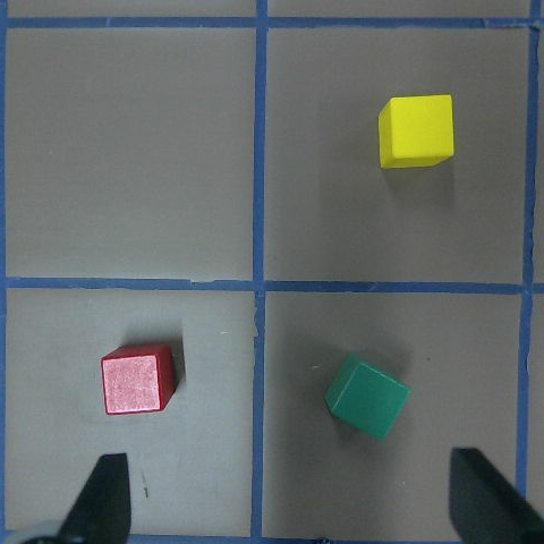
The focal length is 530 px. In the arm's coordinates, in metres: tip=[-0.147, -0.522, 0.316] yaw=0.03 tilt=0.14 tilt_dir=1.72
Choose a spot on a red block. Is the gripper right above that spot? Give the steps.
Red block: pixel (139, 379)
Where the gripper would land: (267, 344)
Offset right in the image ~ -0.107 m
Offset up in the image ~ -0.020 m
Image right, in the arm's axes = (cos(yaw), sin(yaw)) = (cos(0.03), sin(0.03)) = (1.000, 0.030)
Image up, in the arm's axes = (-sin(yaw), cos(yaw)) = (-0.030, 1.000)
Move = offset right * image right + offset up * image up = -0.107 * (1.000, 0.030) + (-0.020) * (-0.030, 1.000) = (-0.106, -0.023) m
Target = tip + move = (-0.147, -0.522) + (-0.106, -0.023) = (-0.253, -0.545) m
Distance to move = sqrt((-0.106)**2 + (-0.023)**2) = 0.108 m
Lined up (within 0.02 m)? 0.108 >= 0.02, so no
